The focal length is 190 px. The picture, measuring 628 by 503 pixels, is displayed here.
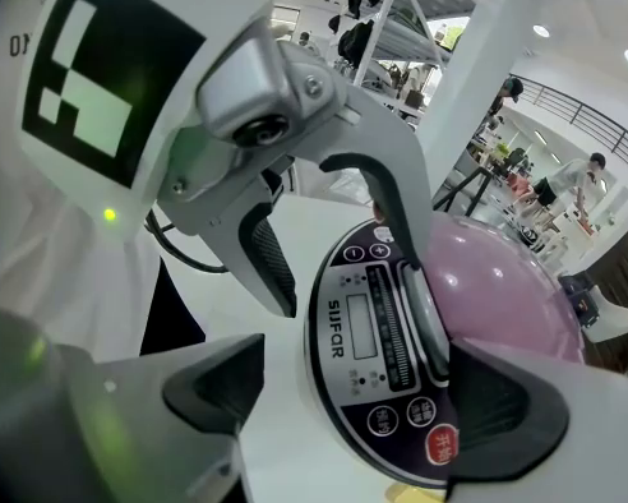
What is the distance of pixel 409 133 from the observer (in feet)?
0.281

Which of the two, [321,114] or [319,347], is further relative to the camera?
[319,347]

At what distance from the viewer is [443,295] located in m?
0.108

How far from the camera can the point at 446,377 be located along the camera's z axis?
0.079 metres

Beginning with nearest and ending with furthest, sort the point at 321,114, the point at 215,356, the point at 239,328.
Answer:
the point at 215,356 → the point at 321,114 → the point at 239,328

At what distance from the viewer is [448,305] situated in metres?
0.103

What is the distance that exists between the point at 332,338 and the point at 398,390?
0.046 metres

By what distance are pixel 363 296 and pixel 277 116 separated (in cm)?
10.7

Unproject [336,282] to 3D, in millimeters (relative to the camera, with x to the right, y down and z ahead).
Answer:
(15, 22, 130)

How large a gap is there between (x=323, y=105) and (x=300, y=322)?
30.0 cm

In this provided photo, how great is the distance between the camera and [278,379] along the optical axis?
25.3 centimetres

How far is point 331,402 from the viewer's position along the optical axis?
8.7 centimetres

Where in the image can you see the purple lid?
(502, 295)

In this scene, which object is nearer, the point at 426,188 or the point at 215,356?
the point at 215,356

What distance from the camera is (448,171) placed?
963mm

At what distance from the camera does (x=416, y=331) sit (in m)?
0.098

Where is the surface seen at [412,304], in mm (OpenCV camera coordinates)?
(62, 35, 109)

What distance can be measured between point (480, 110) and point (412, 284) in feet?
4.032
